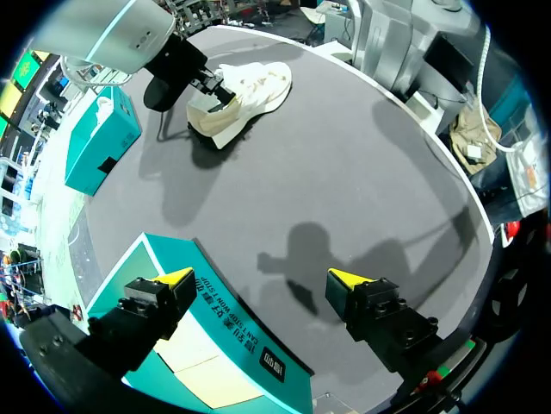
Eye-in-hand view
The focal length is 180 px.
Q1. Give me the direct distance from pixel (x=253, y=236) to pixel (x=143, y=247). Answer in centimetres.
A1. 19 centimetres

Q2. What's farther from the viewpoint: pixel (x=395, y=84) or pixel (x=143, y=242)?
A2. Pixel (x=395, y=84)

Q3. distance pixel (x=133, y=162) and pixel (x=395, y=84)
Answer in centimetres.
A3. 108 centimetres

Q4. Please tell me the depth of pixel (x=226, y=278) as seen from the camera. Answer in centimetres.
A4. 31 centimetres

